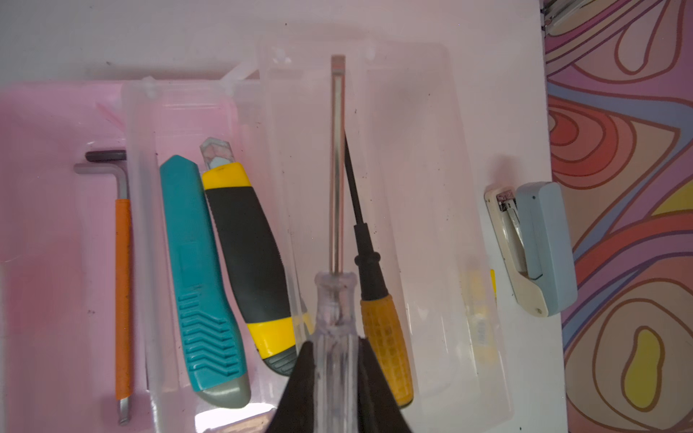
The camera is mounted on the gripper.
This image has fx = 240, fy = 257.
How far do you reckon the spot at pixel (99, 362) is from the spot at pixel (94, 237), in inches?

4.1 inches

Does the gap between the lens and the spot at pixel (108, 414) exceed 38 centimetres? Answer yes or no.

no

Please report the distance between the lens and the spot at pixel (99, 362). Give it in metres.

0.211 metres

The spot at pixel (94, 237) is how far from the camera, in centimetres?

21.9 centimetres

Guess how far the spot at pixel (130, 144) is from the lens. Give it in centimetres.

15.2 centimetres

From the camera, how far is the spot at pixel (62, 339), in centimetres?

20.7 centimetres

